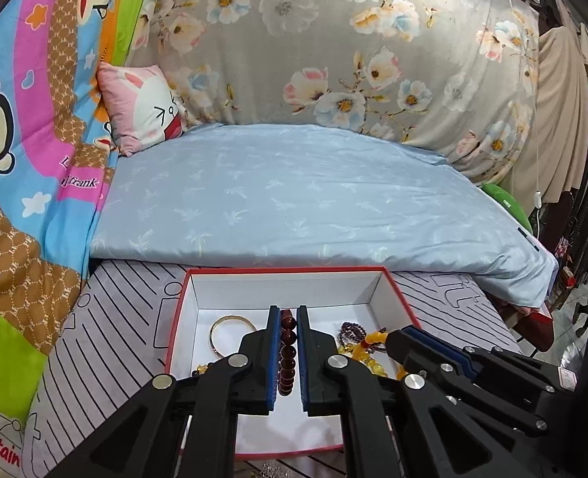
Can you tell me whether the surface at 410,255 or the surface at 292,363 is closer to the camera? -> the surface at 292,363
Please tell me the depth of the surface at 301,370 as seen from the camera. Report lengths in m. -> 0.076 m
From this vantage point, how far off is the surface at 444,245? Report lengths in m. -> 0.405 m
